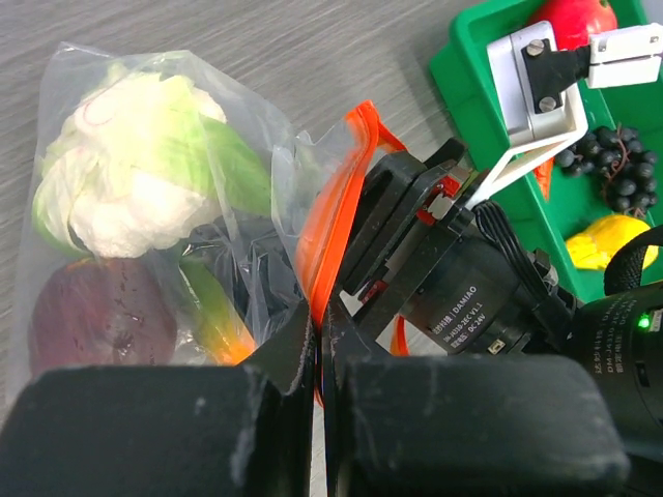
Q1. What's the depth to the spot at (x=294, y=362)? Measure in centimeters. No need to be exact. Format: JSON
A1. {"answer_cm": 8}

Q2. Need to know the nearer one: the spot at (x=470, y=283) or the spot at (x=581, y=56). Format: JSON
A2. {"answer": "spot at (x=581, y=56)"}

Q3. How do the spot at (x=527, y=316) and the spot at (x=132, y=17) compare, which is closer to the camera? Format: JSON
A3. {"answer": "spot at (x=527, y=316)"}

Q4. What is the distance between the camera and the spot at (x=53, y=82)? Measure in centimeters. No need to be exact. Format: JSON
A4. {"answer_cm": 26}

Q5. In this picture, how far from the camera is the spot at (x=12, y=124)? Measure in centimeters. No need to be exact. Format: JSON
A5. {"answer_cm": 26}

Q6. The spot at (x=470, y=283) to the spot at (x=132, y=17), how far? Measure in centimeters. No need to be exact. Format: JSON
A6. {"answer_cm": 29}

